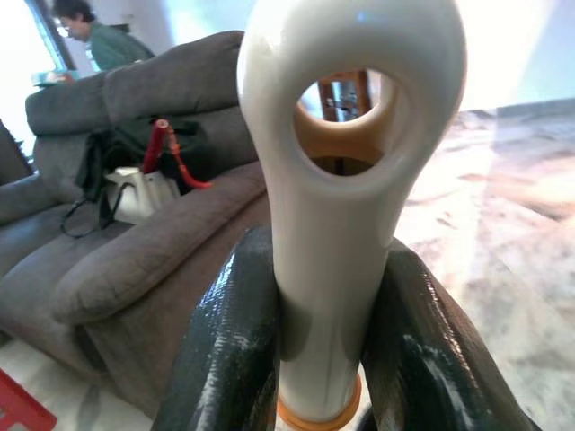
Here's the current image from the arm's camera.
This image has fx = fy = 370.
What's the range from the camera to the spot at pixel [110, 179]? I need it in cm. approximately 118.5 cm
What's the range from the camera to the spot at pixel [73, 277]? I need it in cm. approximately 81.9 cm
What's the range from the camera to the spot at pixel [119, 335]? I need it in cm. approximately 81.3 cm
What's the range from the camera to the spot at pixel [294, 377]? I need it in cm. approximately 8.5 cm
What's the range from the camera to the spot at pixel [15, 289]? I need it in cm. approximately 104.3 cm
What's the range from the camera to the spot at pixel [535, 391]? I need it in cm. approximately 85.0 cm
